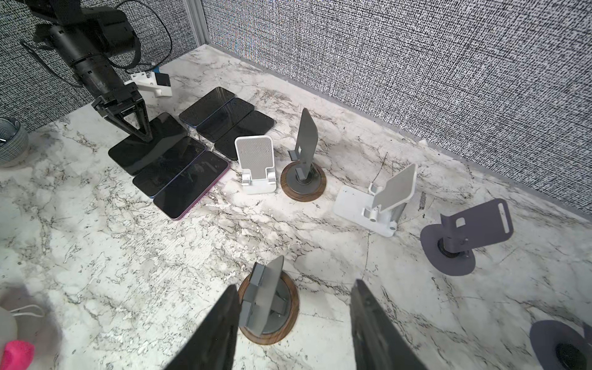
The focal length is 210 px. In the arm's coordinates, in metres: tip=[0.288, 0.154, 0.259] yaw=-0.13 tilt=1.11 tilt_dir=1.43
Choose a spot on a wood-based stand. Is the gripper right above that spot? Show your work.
Wood-based stand: at (269, 307)
Going straight down, the gripper lands at: (281, 328)
Offset right in the picture ≈ -0.011 m
Offset up in the picture ≈ 0.007 m
Picture right, in the arm's axes = (cos(yaw), sin(yaw)) = (cos(-0.13), sin(-0.13)) = (0.992, -0.130)
Picture up, in the arm's axes = (-sin(yaw), cos(yaw)) = (0.130, 0.992)
Move = offset right · picture right + offset up · picture up = -0.011 · (0.992, -0.130) + 0.007 · (0.130, 0.992) = (-0.010, 0.008) m
New position = tip + move = (0.288, 0.154) + (-0.010, 0.008) = (0.278, 0.162) m
Distance to move = √((-0.010)² + 0.008²) = 0.013 m
Lined up (within 0.02 m)? 0.013 < 0.02, so yes
